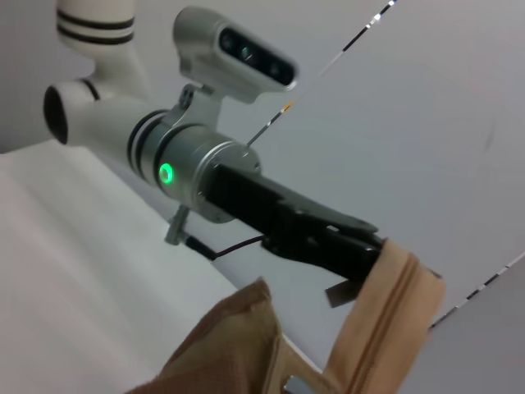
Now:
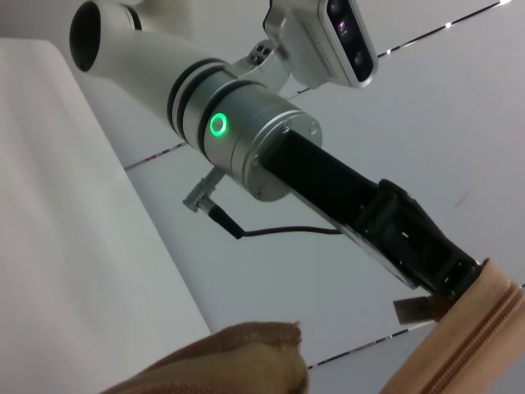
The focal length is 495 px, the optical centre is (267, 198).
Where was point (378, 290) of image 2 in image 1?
[431, 260]
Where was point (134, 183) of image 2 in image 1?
hidden
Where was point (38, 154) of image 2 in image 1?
[71, 239]
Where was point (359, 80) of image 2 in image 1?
[285, 85]
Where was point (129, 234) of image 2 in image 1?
[176, 282]
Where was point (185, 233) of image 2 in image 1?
[233, 265]
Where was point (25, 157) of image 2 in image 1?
[58, 245]
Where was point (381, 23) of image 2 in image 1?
[339, 14]
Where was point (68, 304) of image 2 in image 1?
[129, 358]
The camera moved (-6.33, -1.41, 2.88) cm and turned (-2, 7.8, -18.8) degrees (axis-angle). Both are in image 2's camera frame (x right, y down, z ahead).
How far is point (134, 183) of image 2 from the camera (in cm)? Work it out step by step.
In image 1: hidden, so can't triangulate
Estimated depth ~ 72.2 cm
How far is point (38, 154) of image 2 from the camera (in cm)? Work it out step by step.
In image 1: (71, 239)
Lens distortion: small
Without the rotation = (71, 239) rotated by (2, -7.8, 18.8) degrees = (-11, 143)
Shift in x = -11 - 38 = -49 px
Pixels from centre = -11 - 267 = -278 px
Depth = (focal length * move right - pixels from centre * move ahead) / shift = (495 * (-6.33) - (-278) * 2.88) / (-49) = (-3133.35 - (-800.64)) / (-49) = -2332.71 / (-49) = 47.6 cm
